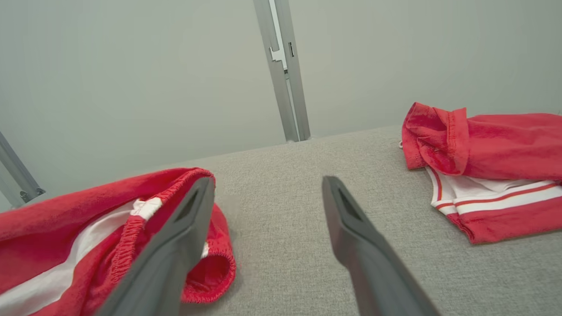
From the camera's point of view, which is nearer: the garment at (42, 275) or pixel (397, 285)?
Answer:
pixel (397, 285)
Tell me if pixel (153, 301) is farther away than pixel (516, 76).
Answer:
No.
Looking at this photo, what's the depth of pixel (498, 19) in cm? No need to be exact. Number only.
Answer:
63
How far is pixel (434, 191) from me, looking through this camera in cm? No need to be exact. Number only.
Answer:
30
